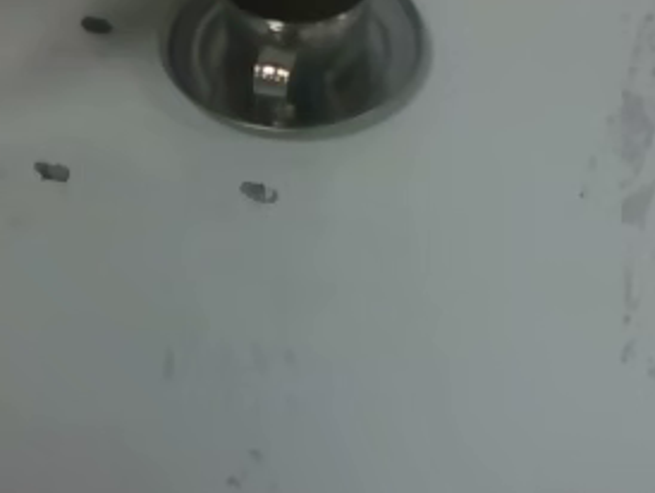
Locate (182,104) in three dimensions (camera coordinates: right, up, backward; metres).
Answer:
(-0.051, 0.050, -0.505)

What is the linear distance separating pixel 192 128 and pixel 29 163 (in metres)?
0.057

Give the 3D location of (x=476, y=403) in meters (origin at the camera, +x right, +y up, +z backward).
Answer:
(0.044, -0.047, -0.429)

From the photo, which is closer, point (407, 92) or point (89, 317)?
point (89, 317)

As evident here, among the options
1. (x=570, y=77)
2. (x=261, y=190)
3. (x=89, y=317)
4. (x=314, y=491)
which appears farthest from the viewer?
(x=570, y=77)

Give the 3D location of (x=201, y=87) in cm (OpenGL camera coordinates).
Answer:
(-4.4, 5.6, -50.2)

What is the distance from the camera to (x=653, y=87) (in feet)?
1.690

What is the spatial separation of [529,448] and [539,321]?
0.046 meters

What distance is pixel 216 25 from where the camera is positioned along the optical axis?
1.661 ft

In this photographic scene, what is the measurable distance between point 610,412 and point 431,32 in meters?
0.171

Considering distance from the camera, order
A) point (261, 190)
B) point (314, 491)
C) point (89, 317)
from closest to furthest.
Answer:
point (314, 491) → point (89, 317) → point (261, 190)

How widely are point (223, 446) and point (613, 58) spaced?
213 millimetres

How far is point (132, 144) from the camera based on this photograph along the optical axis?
493 millimetres

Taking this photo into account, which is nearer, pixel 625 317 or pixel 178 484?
pixel 178 484

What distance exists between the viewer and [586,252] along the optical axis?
46.6cm

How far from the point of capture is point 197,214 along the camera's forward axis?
473mm

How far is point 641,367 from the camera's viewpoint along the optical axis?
0.438 metres

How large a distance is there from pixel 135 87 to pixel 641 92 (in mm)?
180

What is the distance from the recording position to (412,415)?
16.74 inches

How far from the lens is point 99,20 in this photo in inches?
20.99

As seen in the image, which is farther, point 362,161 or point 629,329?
point 362,161

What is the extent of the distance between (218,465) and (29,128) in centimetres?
15.1

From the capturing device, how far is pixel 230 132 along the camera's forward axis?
49.7 cm
